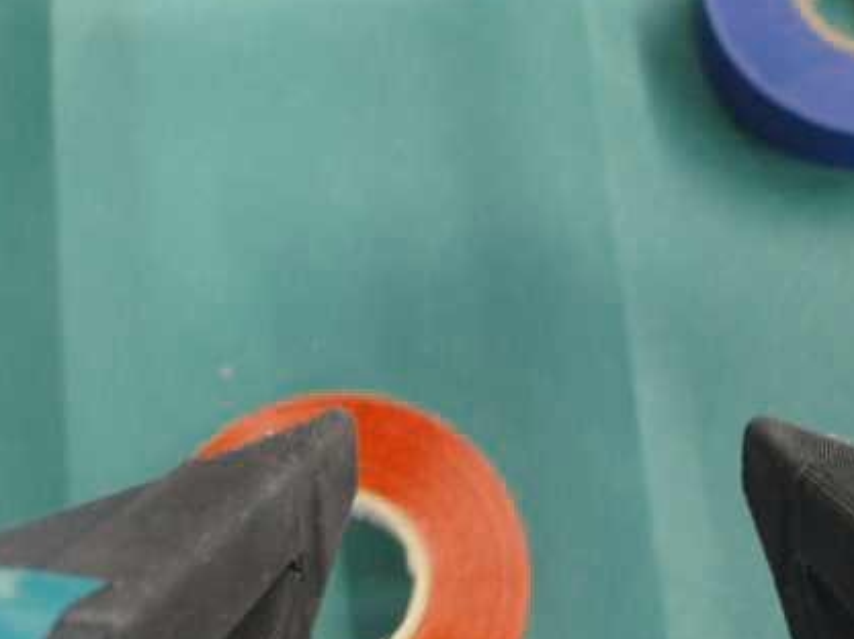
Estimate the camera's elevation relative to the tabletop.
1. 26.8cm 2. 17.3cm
1. 26.8cm
